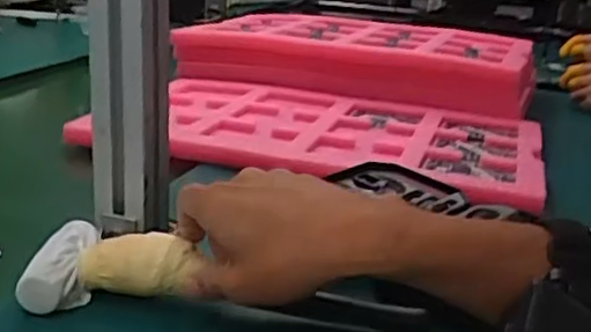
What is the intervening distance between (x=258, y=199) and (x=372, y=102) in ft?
1.952

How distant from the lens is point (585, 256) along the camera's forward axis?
364 millimetres

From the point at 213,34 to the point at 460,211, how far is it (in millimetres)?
585

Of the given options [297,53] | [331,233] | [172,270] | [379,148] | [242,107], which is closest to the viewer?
[331,233]

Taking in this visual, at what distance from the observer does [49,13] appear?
67.29 inches

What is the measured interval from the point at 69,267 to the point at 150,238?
0.166 ft

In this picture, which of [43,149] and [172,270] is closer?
[172,270]

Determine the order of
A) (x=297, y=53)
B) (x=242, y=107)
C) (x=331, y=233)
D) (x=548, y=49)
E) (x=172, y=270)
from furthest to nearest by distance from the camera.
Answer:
(x=548, y=49) → (x=297, y=53) → (x=242, y=107) → (x=172, y=270) → (x=331, y=233)

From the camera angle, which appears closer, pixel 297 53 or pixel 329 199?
pixel 329 199

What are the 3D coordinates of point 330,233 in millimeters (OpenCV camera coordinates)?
(17, 33, 367)

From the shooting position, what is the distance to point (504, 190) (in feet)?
2.235

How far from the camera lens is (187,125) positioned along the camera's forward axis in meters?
0.813

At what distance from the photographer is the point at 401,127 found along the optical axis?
86.7cm

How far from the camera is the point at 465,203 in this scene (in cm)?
62.5

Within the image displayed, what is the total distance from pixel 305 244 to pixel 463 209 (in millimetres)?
287

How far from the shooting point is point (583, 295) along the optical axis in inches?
13.61

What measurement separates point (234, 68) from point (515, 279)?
0.727 metres

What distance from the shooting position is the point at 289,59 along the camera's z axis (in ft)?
3.344

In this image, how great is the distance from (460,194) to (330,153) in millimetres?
171

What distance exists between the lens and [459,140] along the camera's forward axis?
0.856 metres

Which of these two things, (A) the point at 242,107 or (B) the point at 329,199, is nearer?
(B) the point at 329,199

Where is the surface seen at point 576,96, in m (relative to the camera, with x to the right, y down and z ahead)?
(0.429, -0.106, 1.127)

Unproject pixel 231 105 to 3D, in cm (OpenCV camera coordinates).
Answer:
(-7.8, -7.4, 92.3)
